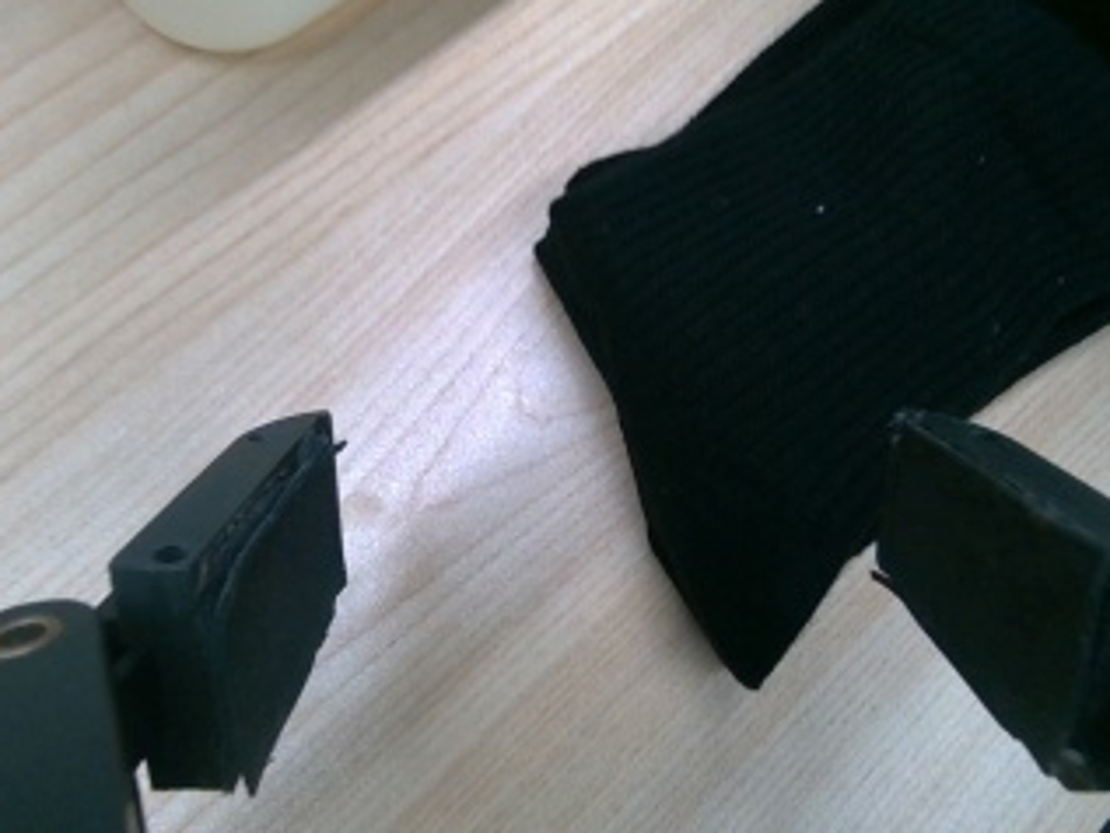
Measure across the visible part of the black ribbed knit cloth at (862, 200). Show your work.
Actual size ≈ 8.5 cm
Edges: (746, 71), (1019, 375)
Size in the image = √((1019 - 746)² + (375 - 71)²) = 409 px
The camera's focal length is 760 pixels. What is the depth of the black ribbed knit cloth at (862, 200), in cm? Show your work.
Depth = focal length · actual size / size in the image = 760 · 8.5 / 409 = 15.8 cm
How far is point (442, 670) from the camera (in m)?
0.139
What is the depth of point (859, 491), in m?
0.133
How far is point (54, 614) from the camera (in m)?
0.064
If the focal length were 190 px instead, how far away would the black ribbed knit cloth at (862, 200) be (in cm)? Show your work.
Depth = focal length · actual size / size in the image = 190 · 8.5 / 409 = 3.9 cm
